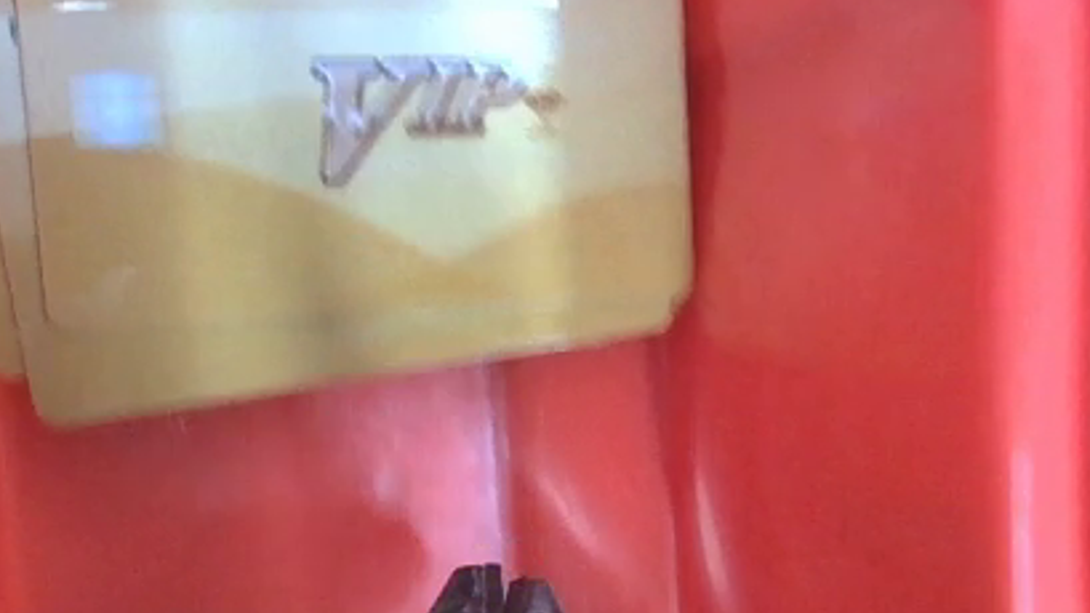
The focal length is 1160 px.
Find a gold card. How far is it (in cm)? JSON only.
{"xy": [358, 73], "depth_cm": 14.5}
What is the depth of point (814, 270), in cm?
13.8
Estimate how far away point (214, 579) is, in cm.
16.4
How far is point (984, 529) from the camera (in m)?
0.114
